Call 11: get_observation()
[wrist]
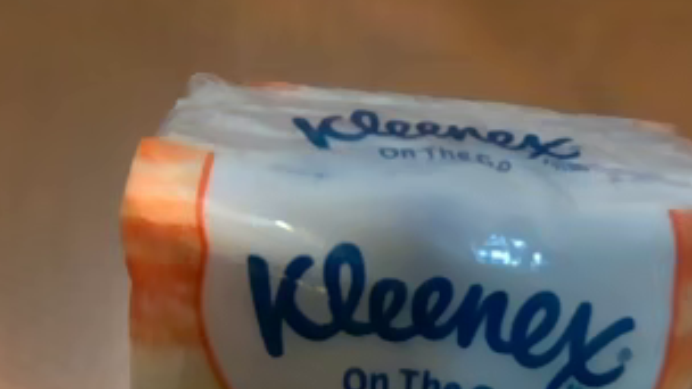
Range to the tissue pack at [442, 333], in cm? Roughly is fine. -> 6
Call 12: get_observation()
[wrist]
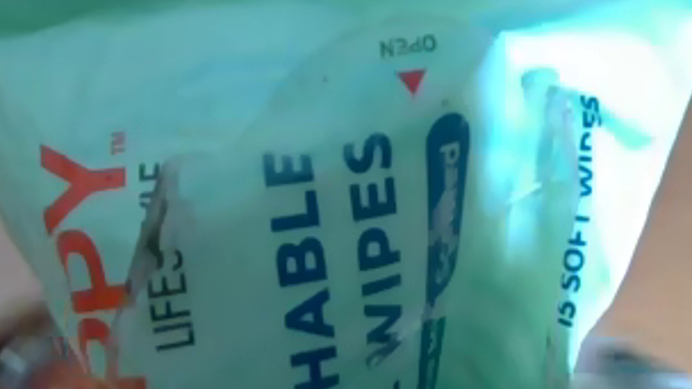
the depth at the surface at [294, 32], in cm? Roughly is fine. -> 8
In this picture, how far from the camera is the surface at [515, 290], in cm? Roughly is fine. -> 7
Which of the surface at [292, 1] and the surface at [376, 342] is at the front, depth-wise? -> surface at [376, 342]
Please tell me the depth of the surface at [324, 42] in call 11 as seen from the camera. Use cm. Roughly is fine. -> 29
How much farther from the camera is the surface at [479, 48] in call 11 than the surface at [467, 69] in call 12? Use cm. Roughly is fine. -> 22
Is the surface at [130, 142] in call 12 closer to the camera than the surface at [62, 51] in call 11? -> Yes
